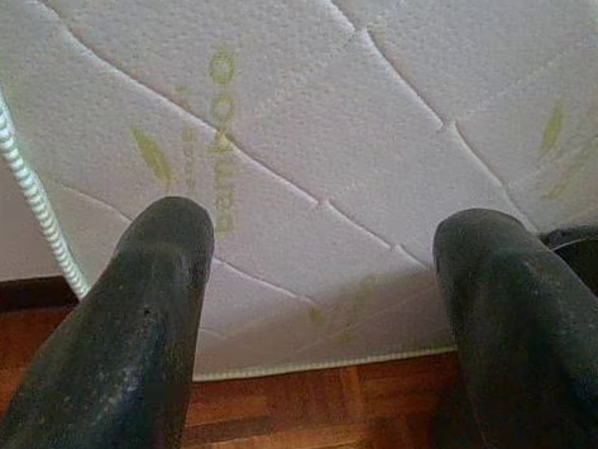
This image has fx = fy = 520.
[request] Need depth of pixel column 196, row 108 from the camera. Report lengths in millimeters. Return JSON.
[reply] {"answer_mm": 273}
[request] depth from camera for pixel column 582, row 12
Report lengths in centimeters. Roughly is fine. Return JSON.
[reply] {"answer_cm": 27}
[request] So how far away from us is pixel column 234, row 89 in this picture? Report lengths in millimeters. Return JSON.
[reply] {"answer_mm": 267}
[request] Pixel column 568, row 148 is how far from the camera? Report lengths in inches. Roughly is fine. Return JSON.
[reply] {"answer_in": 15}
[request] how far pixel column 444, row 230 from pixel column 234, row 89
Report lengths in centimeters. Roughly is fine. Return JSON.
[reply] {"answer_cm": 19}
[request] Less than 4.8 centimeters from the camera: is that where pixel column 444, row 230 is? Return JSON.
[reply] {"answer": false}
